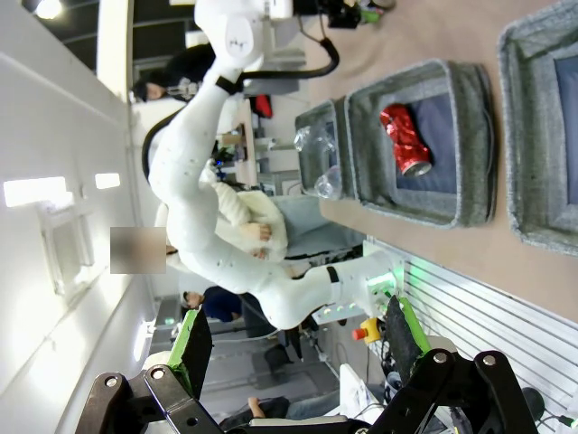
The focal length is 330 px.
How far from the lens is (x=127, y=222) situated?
184.18 inches

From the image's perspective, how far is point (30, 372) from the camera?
150.7cm

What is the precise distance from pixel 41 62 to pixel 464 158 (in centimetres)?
325.0

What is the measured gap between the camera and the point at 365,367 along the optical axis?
3.105 meters

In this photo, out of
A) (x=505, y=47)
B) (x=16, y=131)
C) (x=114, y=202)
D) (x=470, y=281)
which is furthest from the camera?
(x=114, y=202)

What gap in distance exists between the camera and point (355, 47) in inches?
26.55

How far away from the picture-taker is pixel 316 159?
94.6 centimetres

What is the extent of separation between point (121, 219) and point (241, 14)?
15.012 feet

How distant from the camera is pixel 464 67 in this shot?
350 mm

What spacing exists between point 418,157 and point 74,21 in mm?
6730

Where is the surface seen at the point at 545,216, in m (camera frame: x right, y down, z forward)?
(0.289, -0.008, 0.289)

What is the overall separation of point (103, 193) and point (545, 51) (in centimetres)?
440.3

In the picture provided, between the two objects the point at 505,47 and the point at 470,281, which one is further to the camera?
the point at 470,281

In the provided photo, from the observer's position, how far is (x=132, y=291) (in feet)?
14.108

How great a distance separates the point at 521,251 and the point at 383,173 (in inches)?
13.08

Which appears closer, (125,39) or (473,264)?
(473,264)

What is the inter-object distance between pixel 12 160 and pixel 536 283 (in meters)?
2.725

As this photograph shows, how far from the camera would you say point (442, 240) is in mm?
509

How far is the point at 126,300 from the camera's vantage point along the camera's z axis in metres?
3.964

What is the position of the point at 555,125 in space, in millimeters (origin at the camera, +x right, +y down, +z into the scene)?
(292, -107, 260)

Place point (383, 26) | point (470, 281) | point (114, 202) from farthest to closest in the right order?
point (114, 202)
point (470, 281)
point (383, 26)

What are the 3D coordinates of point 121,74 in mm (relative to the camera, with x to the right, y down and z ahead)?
(-2892, -2597, 4844)

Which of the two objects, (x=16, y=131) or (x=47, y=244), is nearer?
(x=16, y=131)
